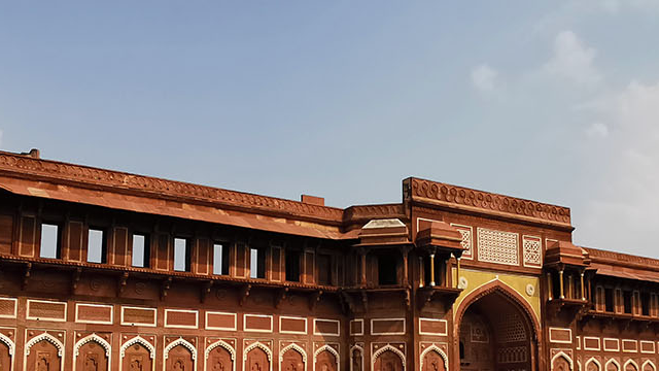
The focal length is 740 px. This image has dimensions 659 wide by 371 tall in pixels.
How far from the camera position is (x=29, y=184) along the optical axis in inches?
903

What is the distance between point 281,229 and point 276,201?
64.2 inches

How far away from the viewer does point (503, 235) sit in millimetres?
31396

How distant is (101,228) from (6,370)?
5.26 meters

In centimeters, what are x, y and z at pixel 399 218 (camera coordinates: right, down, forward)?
(276, 143, 2904)

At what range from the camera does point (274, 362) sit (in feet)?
84.8

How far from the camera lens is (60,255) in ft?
74.9

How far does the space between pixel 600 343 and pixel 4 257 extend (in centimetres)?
2690

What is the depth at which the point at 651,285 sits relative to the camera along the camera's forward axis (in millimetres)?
36454

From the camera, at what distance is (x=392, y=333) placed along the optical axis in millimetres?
27568

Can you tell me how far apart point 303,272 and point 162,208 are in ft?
19.3

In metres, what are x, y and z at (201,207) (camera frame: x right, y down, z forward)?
(-4.40, 0.88, 25.76)

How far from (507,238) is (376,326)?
7.56 m

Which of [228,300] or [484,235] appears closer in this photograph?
[228,300]

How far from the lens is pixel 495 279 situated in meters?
30.5

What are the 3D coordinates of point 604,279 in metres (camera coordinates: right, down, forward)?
(13.43, 4.68, 35.40)

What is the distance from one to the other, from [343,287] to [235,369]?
546cm

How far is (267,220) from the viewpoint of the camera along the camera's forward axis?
89.1ft

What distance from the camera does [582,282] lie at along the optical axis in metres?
32.3
